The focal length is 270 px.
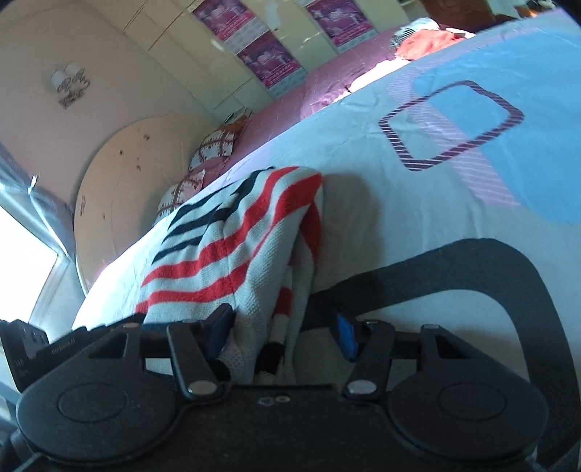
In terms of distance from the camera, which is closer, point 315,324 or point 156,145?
point 315,324

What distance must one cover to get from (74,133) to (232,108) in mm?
1538

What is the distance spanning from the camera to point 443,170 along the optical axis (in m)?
0.14

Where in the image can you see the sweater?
(236,247)

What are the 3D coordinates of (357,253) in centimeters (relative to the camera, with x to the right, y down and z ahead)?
(4.4, 0.4, 15.7)

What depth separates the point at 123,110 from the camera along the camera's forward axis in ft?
5.27

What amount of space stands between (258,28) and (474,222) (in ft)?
8.28

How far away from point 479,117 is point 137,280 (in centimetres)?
52.4

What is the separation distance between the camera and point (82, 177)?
49.98 inches

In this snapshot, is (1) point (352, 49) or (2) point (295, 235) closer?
(2) point (295, 235)

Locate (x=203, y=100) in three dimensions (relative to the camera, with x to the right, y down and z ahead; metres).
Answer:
(-0.790, -1.447, 2.314)

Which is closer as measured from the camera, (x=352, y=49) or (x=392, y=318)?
(x=392, y=318)

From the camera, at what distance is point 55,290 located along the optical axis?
1.01 metres

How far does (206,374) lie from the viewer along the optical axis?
62mm

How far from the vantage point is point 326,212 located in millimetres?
188

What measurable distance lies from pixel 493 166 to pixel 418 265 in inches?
3.13

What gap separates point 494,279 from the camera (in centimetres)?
9.4

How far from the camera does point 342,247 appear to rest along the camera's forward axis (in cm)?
16.6
